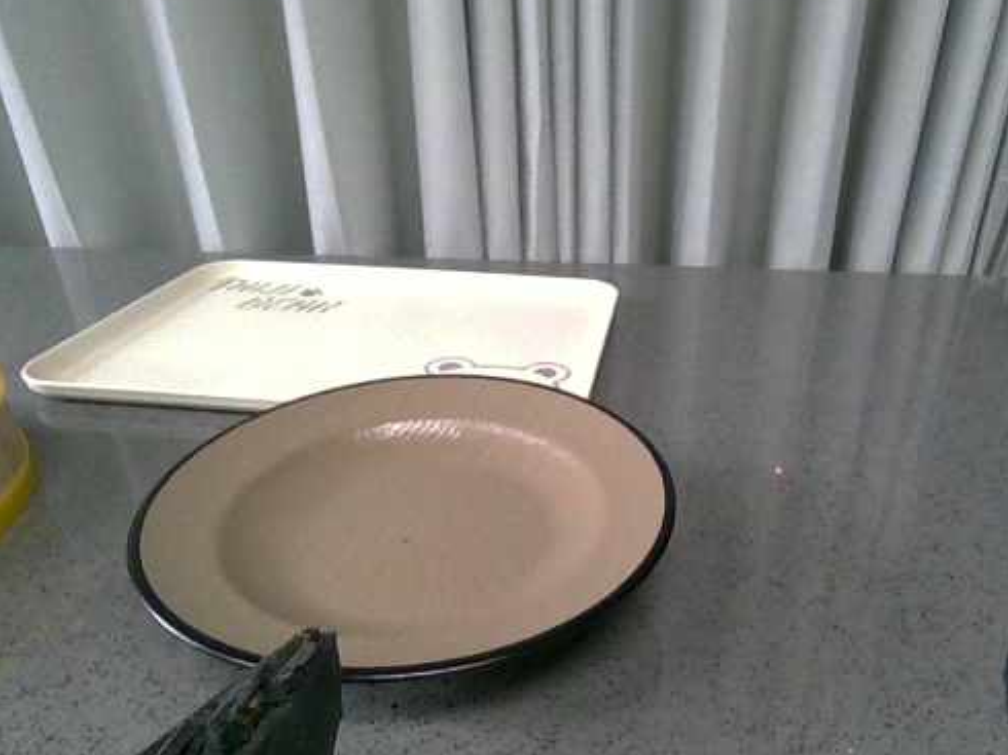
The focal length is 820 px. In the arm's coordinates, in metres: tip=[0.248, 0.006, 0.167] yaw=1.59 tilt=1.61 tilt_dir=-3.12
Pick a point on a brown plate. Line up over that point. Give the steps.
Brown plate: at (445, 521)
Spot straight below the gripper: below the image
Offset right in the image: about -0.079 m
Offset up in the image: about 0.251 m
Image right, in the arm's axes = (cos(yaw), sin(yaw)) = (cos(1.59), sin(1.59)) = (-0.019, 1.000)
Image up, in the arm's axes = (-sin(yaw), cos(yaw)) = (-1.000, -0.019)
Move = offset right * image right + offset up * image up = -0.079 * (-0.019, 1.000) + 0.251 * (-1.000, -0.019) = (-0.249, -0.084) m
Target = tip + move = (0.248, 0.006) + (-0.249, -0.084) = (-0.001, -0.078) m
Length of the move = sqrt((-0.249)^2 + (-0.084)^2) = 0.263 m
Lined up before moving (within 0.02 m)? 0.263 >= 0.02, so no
